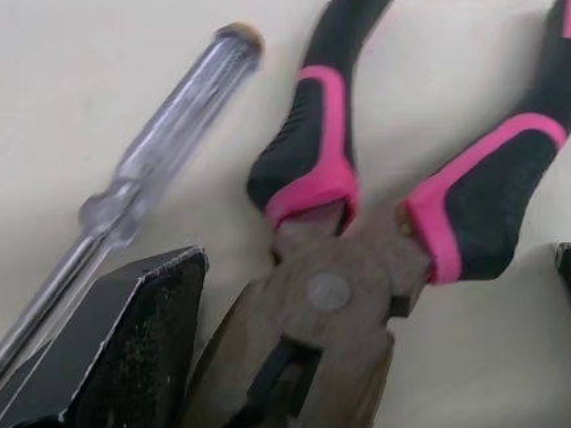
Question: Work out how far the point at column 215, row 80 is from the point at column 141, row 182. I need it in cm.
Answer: 3.7

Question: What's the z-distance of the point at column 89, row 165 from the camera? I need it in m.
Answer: 0.126

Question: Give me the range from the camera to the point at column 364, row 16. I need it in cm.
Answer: 13.3

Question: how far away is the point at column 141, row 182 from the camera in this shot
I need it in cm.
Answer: 11.7

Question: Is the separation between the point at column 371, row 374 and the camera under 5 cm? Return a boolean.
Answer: False

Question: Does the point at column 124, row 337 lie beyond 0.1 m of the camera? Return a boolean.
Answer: False

